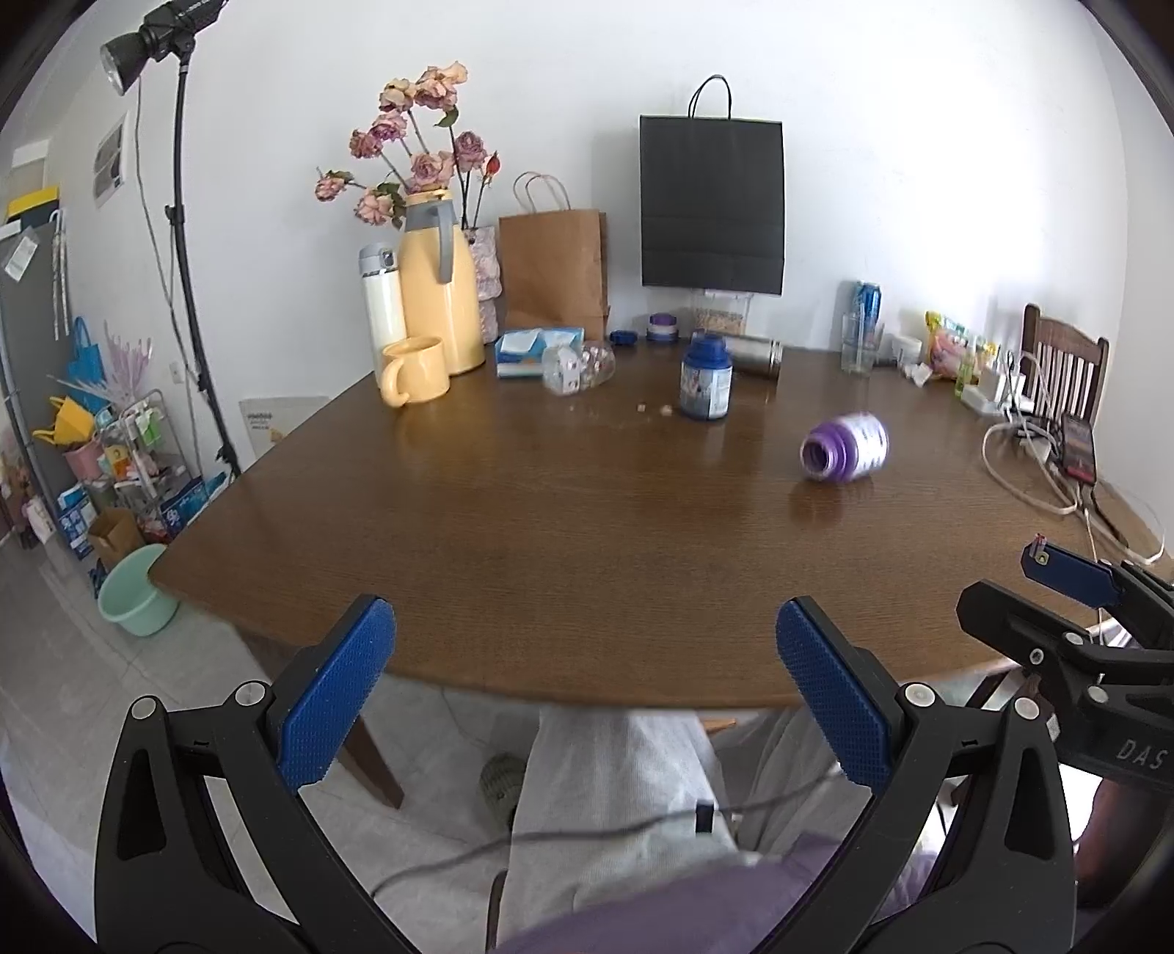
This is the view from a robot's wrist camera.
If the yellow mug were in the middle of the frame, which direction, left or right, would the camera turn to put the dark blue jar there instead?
Right.
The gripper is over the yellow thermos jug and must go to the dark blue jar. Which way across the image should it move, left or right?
Right.
